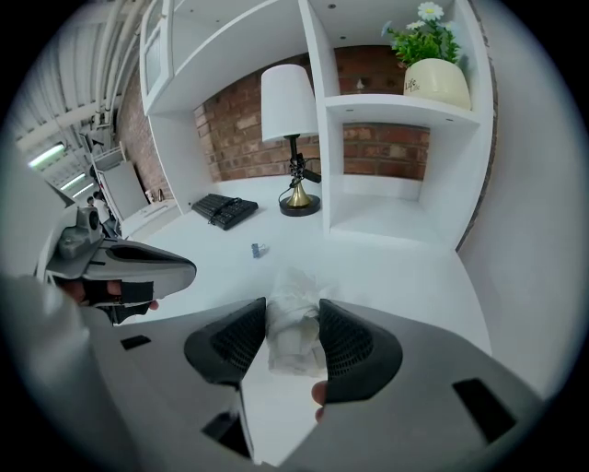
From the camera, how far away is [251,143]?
0.564m

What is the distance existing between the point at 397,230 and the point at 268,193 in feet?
1.653

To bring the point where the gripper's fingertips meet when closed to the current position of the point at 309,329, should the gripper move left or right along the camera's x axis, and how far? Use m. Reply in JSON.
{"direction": "right", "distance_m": 0.020}

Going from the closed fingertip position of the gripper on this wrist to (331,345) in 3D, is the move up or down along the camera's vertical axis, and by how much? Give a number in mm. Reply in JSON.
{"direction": "down", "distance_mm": 32}

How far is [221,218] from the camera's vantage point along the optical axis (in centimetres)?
40.1

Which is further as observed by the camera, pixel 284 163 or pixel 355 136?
pixel 284 163

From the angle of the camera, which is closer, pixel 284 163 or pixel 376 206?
pixel 376 206

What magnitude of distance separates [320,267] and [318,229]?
4.71 inches

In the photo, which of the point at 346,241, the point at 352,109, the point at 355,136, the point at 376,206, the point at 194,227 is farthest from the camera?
the point at 194,227

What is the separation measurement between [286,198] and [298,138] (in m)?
0.255

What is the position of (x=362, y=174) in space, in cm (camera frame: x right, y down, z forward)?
(25.1, -21.8, 46.5)

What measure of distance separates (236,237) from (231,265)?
4.14 inches

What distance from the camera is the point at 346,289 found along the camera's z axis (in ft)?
0.618

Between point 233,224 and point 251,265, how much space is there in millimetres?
191

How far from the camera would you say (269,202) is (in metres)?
0.519

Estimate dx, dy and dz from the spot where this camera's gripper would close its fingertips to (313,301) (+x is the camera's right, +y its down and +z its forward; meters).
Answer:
(0.023, 0.005, 0.004)

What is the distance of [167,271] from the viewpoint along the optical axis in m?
0.105

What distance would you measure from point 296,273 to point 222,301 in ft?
0.467

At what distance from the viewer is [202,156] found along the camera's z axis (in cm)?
60.6

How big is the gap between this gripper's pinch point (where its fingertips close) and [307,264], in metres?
0.138

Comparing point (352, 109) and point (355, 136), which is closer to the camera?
point (352, 109)

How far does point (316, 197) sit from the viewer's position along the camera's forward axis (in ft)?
1.425

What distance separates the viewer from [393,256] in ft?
0.727

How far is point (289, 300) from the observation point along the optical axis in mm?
110

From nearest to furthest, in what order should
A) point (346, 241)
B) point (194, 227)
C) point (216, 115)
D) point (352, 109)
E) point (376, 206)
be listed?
1. point (352, 109)
2. point (346, 241)
3. point (376, 206)
4. point (194, 227)
5. point (216, 115)

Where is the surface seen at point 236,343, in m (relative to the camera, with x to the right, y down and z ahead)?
(-0.036, 0.067, 0.069)

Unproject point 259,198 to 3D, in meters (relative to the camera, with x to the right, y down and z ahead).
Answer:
(-0.151, -0.149, 0.575)
